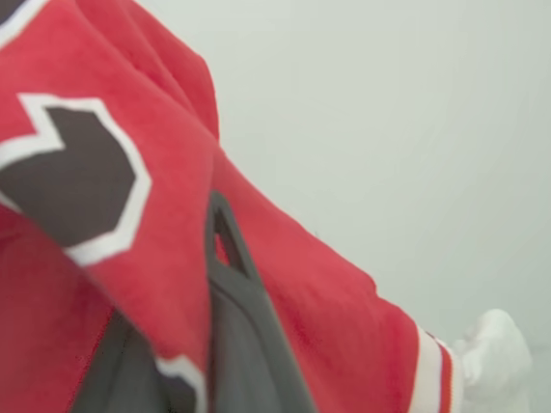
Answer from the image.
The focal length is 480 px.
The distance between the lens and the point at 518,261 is 52.4 cm.
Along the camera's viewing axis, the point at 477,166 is 51.6 cm out.
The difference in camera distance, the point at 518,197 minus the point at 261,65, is -12.2 cm.
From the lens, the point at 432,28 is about 49.2 cm away.
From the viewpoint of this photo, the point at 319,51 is 57.0 cm away.
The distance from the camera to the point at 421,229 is 57.6 cm.
